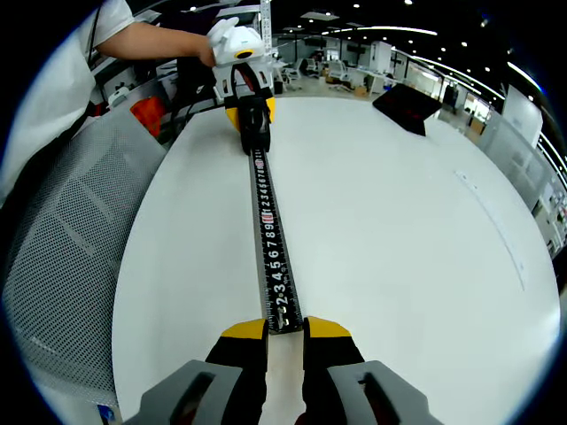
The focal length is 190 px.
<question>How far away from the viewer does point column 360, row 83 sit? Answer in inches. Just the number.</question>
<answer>124.0</answer>
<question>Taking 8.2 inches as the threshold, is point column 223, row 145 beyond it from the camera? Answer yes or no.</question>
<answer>yes</answer>
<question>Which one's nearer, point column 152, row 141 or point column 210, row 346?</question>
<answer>point column 210, row 346</answer>
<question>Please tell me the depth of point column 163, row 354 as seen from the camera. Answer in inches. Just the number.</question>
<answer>4.1</answer>
